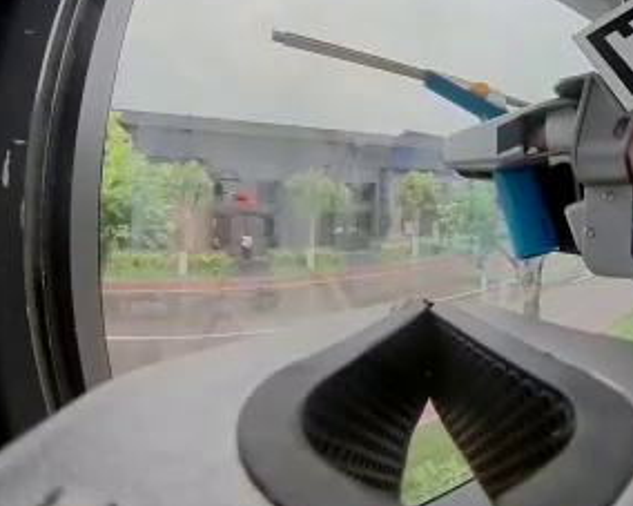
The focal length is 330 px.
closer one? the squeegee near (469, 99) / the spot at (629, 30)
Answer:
The spot at (629, 30).
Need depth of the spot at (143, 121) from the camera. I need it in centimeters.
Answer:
24.9 cm.
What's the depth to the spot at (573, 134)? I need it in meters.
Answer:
0.133 m.
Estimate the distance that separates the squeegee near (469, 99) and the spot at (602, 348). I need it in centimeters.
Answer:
22.5 cm.
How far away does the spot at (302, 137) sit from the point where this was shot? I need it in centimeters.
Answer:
28.5 cm.
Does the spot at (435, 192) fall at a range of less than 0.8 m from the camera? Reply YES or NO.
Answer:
YES.
